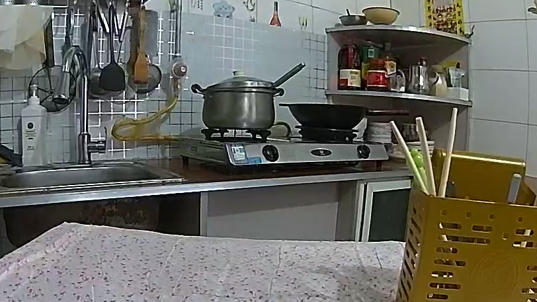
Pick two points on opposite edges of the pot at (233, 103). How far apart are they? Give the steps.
Physical size ≈ 17.6 cm
Edges: (248, 77), (255, 130)
Size in pixels = √((255 − 248)² + (130 − 77)²) = 53 px
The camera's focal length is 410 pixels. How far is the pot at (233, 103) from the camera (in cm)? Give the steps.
Distance = focal length × physical size / size in pixels = 410 × 17.6 / 53 = 136.2 cm
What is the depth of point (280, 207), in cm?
126.9
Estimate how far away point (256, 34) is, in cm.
171.2
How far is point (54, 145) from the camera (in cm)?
141.0
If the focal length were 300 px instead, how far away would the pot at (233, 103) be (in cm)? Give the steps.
Distance = focal length × physical size / size in pixels = 300 × 17.6 / 53 = 99.6 cm
